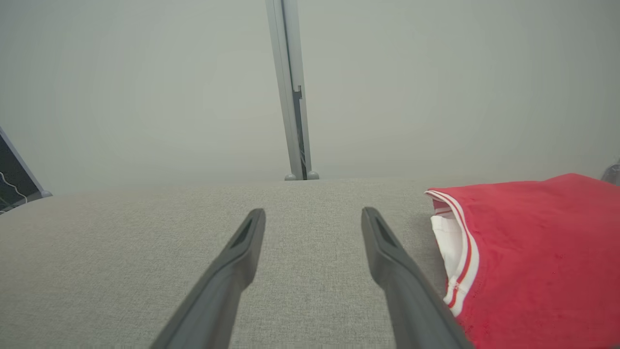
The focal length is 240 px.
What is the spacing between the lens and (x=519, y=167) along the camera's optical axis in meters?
0.706

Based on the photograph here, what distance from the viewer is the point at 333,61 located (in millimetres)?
621

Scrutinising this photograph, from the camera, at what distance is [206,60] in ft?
2.084

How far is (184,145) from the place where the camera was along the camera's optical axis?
29.78 inches

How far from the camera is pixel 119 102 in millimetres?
700

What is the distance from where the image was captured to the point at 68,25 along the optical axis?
60.1 centimetres

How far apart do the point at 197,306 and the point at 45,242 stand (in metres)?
0.486

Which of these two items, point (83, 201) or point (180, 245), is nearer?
point (180, 245)

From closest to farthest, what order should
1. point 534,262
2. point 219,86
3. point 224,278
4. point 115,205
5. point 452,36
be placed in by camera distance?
1. point 224,278
2. point 534,262
3. point 115,205
4. point 452,36
5. point 219,86

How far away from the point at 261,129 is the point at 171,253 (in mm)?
497

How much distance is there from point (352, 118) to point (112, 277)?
0.632 meters

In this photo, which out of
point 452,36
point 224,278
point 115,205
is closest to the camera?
point 224,278

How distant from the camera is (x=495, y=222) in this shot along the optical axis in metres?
0.226

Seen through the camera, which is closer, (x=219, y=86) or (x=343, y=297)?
(x=343, y=297)

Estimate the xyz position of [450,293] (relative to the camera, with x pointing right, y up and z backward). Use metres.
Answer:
(0.115, -0.081, -0.191)

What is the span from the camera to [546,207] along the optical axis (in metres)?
0.224

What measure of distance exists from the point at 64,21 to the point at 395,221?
961mm

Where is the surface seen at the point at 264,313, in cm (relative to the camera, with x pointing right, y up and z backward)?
(-4.3, -11.4, -22.7)

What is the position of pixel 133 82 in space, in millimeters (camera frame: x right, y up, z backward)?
(-503, 318, -670)

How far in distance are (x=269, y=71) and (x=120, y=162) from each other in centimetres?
59.8

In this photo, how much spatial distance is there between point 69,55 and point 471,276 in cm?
103.3

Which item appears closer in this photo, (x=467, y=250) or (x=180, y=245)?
(x=467, y=250)

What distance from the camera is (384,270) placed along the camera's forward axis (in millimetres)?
83
